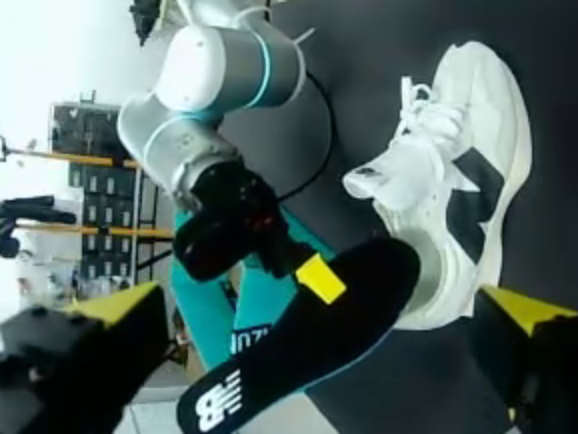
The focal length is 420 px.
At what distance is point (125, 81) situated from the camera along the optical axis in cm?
292.9

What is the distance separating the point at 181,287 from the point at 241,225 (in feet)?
2.108

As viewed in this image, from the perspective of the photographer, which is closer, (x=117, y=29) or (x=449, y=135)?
(x=449, y=135)

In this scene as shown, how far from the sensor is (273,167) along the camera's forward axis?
0.848 metres

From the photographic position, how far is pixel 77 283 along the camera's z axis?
3.261 m

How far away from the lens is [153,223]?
10.956ft

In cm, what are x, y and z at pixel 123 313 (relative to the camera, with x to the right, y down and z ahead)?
(-3.7, 2.3, 8.9)

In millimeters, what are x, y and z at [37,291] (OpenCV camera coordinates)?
(-2191, 733, 3185)

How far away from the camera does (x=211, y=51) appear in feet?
1.355

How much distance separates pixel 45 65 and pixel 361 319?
124.93 inches

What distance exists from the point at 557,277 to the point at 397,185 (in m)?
0.182

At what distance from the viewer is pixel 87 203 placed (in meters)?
2.753

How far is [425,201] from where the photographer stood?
0.358 m

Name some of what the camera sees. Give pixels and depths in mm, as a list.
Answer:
- shoe (455, 175): 351 mm

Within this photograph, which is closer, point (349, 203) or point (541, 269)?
point (541, 269)

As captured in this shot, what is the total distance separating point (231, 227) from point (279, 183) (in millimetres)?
446

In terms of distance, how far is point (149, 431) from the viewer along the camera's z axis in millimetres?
2935

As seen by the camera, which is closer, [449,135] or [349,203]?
[449,135]
